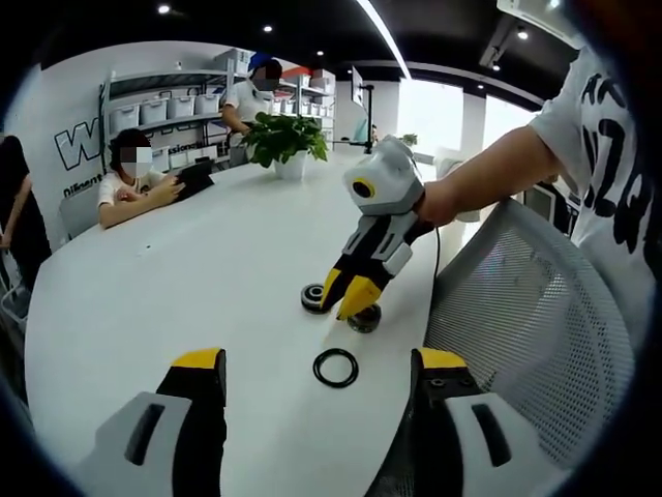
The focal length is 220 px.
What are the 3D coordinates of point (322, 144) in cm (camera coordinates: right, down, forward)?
(-2.8, -44.7, 82.3)

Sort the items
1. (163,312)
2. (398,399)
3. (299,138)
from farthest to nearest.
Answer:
(299,138)
(163,312)
(398,399)

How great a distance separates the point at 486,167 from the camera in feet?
0.742

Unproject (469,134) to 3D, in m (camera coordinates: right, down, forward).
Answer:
(3.363, -2.863, 3.891)

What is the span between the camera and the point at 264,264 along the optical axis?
0.374m

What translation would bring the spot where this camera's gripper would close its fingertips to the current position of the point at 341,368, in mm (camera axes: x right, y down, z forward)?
(10, 66, 100)

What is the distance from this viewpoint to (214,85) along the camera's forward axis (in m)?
2.005

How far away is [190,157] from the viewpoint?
6.493 ft

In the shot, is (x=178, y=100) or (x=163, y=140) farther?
(x=163, y=140)

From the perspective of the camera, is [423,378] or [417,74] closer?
[423,378]

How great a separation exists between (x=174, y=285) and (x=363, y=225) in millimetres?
332

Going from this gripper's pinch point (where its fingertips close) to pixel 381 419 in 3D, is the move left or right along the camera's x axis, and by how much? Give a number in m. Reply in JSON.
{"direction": "right", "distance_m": 0.047}

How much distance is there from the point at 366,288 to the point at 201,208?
0.643 m

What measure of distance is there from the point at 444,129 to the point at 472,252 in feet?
17.969

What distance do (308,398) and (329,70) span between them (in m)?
5.980

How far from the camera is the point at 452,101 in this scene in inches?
146.44

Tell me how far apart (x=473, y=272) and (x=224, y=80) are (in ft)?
10.269

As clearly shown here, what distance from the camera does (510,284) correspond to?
7.63 inches

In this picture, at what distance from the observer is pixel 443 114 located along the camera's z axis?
3.974 meters

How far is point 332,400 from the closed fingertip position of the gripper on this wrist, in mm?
110

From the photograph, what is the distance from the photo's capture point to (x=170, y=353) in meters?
0.205

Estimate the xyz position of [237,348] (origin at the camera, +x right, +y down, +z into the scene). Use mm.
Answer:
(-110, 114, 229)

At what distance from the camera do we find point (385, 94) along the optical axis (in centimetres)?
438.2

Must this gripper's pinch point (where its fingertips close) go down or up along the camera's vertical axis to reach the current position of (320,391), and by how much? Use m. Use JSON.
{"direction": "down", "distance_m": 0.082}

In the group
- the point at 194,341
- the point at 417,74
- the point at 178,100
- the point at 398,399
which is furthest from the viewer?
the point at 417,74

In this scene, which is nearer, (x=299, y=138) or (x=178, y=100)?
(x=299, y=138)

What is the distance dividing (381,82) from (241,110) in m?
4.897
